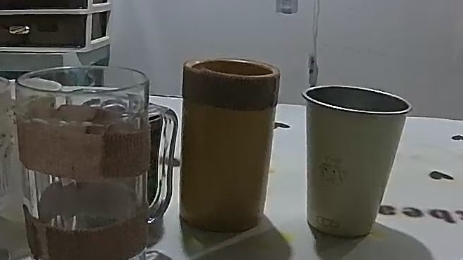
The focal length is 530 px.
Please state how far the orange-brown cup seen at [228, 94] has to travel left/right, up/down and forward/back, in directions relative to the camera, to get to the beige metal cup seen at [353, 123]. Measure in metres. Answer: 0.083 right, 0.019 down and 0.006 back
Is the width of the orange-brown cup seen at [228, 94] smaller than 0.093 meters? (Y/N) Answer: Y
